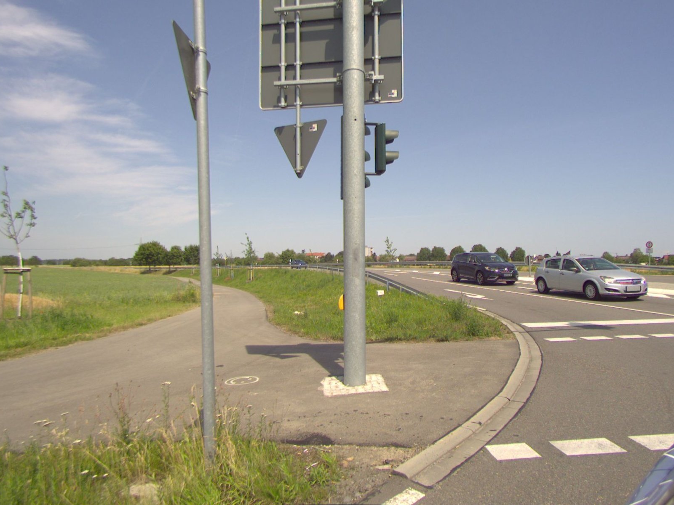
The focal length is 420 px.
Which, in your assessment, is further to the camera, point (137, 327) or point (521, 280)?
point (521, 280)

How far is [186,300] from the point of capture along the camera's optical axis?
76.6 ft

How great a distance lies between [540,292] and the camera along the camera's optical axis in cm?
1653

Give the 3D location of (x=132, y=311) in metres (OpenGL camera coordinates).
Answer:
(-8.15, -2.25, -16.75)

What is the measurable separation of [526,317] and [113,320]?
38.6 feet

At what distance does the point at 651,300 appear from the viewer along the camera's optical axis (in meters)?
12.7

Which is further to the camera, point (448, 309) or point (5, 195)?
point (5, 195)

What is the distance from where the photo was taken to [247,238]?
184ft

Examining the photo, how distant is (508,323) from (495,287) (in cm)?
1076

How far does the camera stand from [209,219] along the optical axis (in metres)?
2.78

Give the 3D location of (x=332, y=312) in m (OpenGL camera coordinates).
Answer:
(-0.15, -2.05, -14.81)

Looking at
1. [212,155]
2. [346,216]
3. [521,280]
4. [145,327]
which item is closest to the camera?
[212,155]

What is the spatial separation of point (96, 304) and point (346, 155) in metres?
19.3

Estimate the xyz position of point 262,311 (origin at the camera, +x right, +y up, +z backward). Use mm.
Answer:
(-2721, -2082, -15373)

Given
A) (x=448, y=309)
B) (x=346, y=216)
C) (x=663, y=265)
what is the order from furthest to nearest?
(x=663, y=265) > (x=448, y=309) > (x=346, y=216)

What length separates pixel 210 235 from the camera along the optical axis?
282 centimetres

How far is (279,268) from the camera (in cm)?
5112

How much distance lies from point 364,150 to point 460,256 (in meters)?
19.9

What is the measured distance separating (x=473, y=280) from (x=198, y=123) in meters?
22.8

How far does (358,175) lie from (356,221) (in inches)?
21.6

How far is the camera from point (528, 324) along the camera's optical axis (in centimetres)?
900

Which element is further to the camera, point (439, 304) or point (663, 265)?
point (663, 265)

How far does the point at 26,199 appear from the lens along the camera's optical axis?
1430 centimetres
